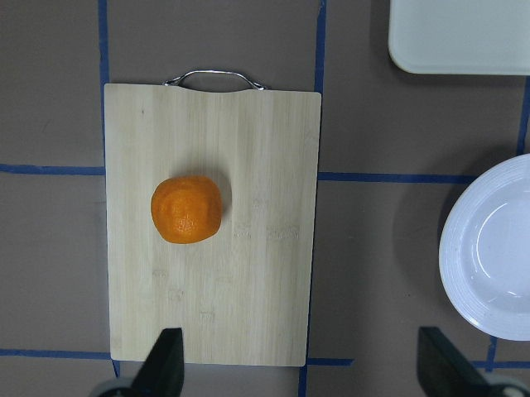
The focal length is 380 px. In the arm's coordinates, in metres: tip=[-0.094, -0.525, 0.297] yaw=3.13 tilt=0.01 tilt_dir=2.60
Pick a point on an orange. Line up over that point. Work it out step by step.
Orange: at (186, 208)
Going straight down, the gripper lands at: (277, 218)
Gap right in the image ≈ -0.091 m
Gap up in the image ≈ 0.024 m
Image right, in the arm's axes = (cos(yaw), sin(yaw)) = (cos(3.13), sin(3.13)) = (-1.000, 0.012)
Image up, in the arm's axes = (-sin(yaw), cos(yaw)) = (-0.012, -1.000)
Move = gap right · image right + gap up · image up = -0.091 · (-1.000, 0.012) + 0.024 · (-0.012, -1.000) = (0.091, -0.025) m
Goal = tip + move = (-0.094, -0.525) + (0.091, -0.025) = (-0.003, -0.550) m
Distance to move = √(0.091² + (-0.025)²) = 0.094 m
Lined up before moving (within 0.02 m)? 0.094 ≥ 0.02, so no
